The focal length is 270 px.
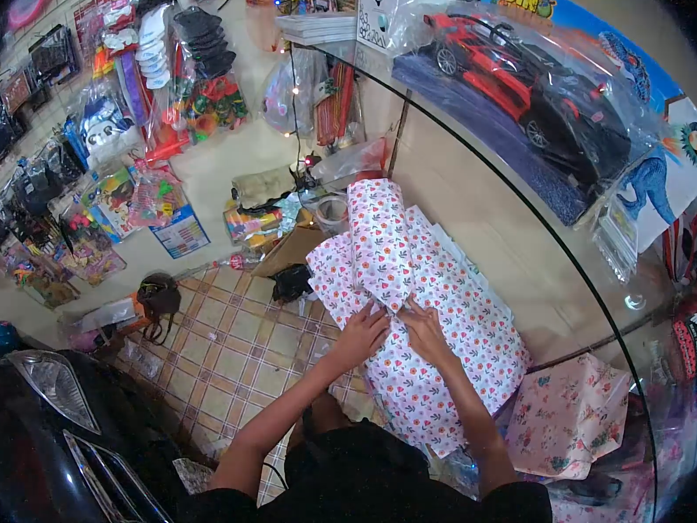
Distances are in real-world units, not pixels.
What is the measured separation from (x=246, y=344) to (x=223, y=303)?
298 millimetres

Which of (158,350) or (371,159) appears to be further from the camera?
(158,350)

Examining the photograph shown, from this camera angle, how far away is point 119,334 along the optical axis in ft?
3.892

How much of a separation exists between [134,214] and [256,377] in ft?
3.422

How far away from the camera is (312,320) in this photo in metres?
1.525

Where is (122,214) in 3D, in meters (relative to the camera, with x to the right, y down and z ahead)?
(-0.997, -0.209, 0.871)

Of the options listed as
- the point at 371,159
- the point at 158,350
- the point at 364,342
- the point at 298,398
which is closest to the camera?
the point at 298,398

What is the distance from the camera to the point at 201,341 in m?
1.368

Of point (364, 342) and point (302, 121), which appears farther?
point (302, 121)

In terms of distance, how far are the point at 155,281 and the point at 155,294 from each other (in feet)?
0.278

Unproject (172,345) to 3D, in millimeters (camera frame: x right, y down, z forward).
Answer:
(-1063, 519, 1329)

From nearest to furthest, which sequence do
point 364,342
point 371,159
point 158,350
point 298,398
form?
point 298,398, point 364,342, point 371,159, point 158,350

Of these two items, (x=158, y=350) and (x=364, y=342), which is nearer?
(x=364, y=342)

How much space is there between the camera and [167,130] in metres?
0.682

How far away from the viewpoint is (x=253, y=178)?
46.61 inches

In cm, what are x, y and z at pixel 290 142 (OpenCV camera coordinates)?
(-27.1, -56.1, 116.4)

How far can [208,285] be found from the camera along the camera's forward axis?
1.527 m

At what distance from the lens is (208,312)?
57.62 inches

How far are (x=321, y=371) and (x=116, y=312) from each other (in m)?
1.545

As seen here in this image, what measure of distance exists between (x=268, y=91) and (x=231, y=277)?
3.880 feet

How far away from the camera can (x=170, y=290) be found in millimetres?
1400

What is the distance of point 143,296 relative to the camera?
129.7 cm

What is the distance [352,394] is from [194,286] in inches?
45.04
